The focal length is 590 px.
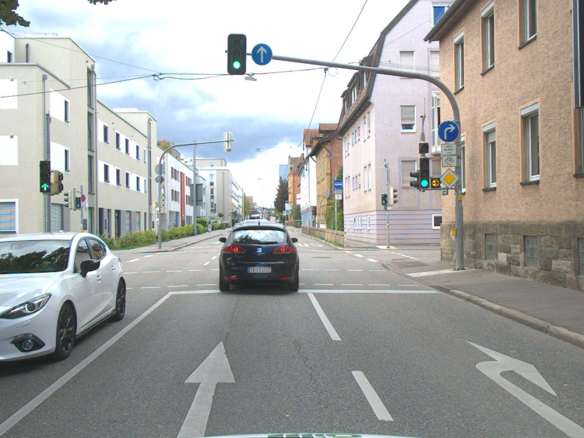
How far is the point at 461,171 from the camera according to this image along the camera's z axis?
18425 millimetres

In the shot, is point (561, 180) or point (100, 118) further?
point (100, 118)

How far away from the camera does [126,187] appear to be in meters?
50.8

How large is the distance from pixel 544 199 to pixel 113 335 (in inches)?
367

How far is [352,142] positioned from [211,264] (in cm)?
2201

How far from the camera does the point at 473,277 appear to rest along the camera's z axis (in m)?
14.7

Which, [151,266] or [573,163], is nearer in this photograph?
[573,163]

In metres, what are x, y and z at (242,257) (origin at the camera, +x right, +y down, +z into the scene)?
(-1.00, 0.74, 11.89)

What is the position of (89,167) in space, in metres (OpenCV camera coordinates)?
(-14.30, -3.49, 41.50)

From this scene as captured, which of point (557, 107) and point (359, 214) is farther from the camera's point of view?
point (359, 214)

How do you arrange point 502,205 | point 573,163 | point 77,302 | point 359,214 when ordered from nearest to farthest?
point 77,302, point 573,163, point 502,205, point 359,214

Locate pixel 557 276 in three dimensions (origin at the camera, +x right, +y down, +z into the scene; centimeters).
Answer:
(542, 113, 1214)

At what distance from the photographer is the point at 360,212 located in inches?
1477

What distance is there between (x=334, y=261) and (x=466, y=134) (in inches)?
262

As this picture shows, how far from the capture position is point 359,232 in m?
37.8

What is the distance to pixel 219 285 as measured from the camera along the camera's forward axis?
45.6 ft

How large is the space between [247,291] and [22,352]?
653 centimetres

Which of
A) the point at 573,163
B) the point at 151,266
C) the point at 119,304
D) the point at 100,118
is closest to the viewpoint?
the point at 119,304

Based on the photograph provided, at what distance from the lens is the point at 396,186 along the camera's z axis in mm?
31951

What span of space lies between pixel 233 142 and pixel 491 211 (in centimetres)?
1969

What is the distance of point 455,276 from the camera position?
15154mm

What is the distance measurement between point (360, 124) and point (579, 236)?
26.2m

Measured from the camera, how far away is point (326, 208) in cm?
5649
